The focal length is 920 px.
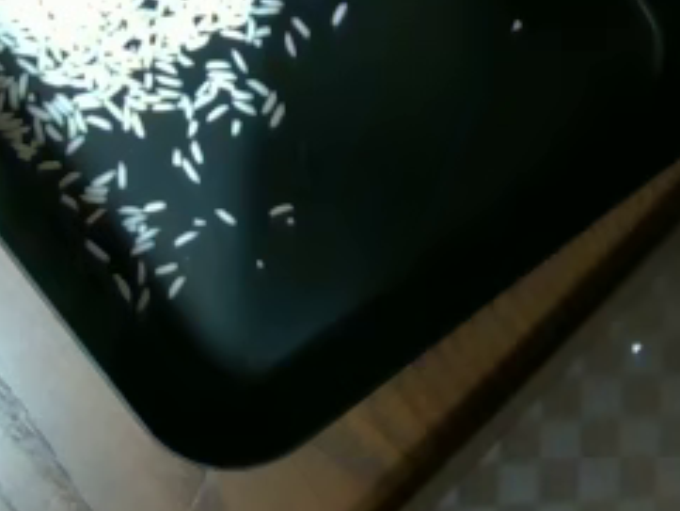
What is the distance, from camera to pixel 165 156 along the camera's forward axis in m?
0.24

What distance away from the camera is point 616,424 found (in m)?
0.27

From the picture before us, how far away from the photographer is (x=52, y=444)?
24.5 cm

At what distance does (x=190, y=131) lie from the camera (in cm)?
24.0

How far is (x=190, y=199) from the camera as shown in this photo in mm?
242

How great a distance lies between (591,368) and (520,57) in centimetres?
9.2

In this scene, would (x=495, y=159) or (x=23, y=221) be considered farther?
(x=495, y=159)

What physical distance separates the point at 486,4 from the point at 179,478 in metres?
0.15

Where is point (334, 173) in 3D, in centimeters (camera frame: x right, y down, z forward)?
(-0.1, -2.2, 24.9)

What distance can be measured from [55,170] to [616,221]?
158mm

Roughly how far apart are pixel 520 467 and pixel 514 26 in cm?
12.5

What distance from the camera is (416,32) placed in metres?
0.25

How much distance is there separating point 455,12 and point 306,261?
0.08 meters

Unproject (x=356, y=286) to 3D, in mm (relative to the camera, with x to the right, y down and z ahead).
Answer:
(5, 9, 253)

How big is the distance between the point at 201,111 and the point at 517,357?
4.47 inches

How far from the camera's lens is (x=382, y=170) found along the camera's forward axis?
0.823 feet

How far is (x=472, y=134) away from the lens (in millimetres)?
254

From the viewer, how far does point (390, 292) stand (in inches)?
10.01

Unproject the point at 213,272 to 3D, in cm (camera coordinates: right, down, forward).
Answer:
(-3.4, 0.4, 24.6)
